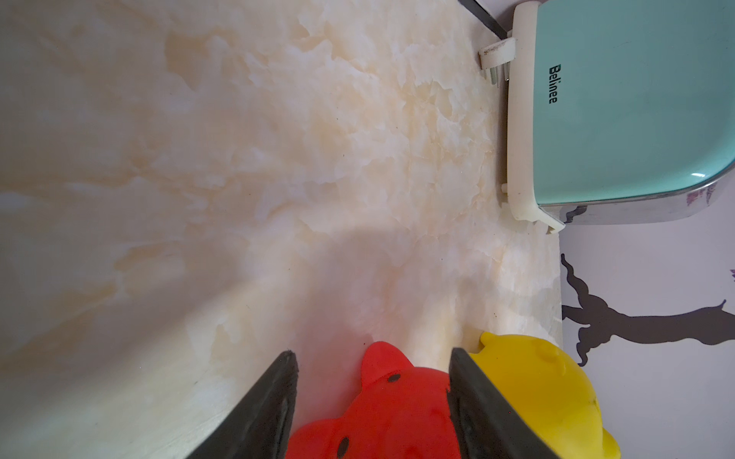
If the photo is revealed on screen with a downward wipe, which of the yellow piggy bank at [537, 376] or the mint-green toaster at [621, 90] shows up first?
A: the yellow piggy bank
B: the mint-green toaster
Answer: B
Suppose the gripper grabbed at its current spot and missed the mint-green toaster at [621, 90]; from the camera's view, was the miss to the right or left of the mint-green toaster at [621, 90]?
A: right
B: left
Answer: B
